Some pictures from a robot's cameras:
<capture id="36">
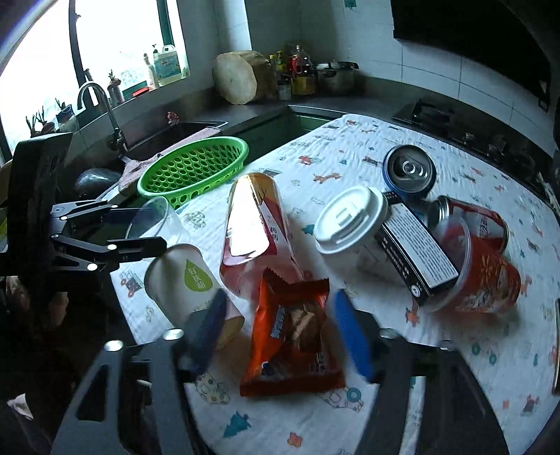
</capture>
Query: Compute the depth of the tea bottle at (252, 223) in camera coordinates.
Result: approx. 187 mm
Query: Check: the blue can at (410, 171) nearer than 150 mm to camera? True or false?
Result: false
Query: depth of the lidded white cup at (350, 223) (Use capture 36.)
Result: approx. 186 mm
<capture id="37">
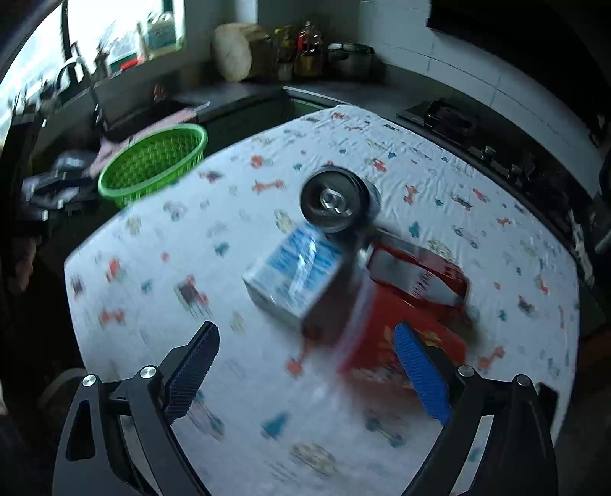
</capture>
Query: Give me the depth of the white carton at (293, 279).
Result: approx. 204 mm
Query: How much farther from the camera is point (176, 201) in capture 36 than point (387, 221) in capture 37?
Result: 74 mm
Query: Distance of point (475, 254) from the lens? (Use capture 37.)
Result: approx. 279 mm
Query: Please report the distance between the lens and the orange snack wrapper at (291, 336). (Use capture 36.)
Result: approx. 144 mm
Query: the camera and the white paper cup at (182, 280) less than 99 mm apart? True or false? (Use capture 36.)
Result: false
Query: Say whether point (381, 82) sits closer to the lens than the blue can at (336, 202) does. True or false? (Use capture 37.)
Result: false
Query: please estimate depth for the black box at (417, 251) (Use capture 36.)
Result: approx. 147 mm
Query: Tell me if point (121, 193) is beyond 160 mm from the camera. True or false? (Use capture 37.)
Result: true
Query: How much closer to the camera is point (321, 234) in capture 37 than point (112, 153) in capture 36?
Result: 498 mm
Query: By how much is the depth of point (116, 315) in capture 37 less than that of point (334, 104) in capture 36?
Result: 573 mm
